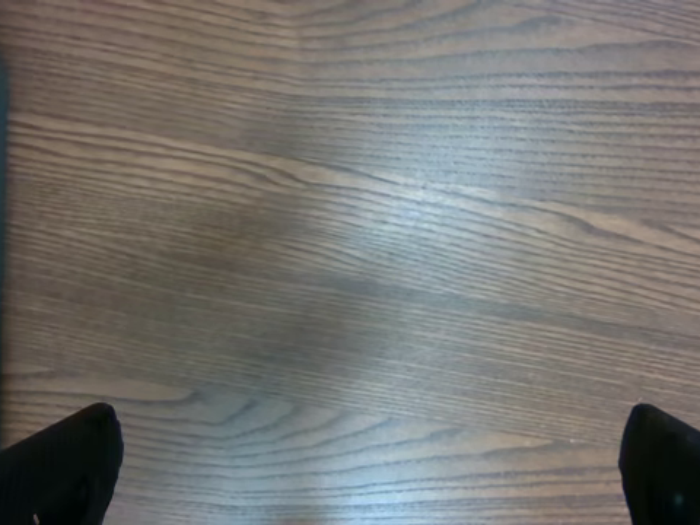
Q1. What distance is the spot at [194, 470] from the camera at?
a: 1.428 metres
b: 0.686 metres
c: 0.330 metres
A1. c

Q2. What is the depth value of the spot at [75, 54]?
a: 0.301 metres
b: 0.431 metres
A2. a

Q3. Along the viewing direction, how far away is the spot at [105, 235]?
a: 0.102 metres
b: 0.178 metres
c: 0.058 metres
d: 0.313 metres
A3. d

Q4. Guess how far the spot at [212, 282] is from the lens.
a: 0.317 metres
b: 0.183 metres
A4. a

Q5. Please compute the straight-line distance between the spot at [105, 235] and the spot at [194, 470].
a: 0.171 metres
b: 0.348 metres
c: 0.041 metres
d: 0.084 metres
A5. a

